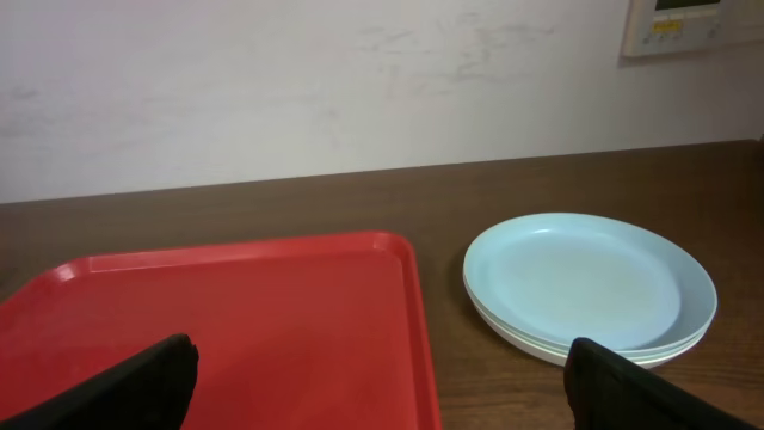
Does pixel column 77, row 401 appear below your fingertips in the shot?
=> Yes
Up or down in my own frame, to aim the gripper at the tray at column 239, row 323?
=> Down
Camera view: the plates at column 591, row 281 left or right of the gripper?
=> Right
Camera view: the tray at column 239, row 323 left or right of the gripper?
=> Left
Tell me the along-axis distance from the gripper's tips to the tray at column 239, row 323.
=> Approximately 7.9 in
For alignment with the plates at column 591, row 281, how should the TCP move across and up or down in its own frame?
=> Right 7.3 in / down 4.9 in
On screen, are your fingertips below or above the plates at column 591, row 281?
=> Below
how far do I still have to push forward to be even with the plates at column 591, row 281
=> Approximately 8.4 in
